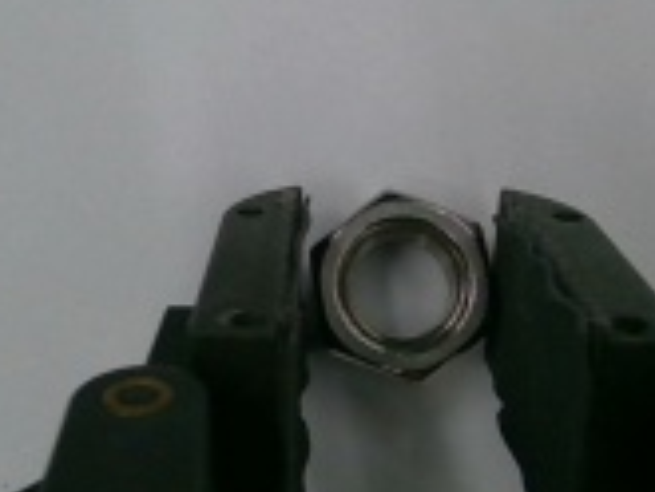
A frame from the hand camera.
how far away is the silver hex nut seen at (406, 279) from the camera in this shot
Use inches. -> 3.8 in
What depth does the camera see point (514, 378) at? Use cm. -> 8.9 cm
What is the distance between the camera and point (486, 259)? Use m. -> 0.096 m
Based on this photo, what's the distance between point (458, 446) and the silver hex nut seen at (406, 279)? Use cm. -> 2.5 cm
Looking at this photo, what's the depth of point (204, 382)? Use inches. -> 2.8 in
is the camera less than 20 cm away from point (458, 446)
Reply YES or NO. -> YES
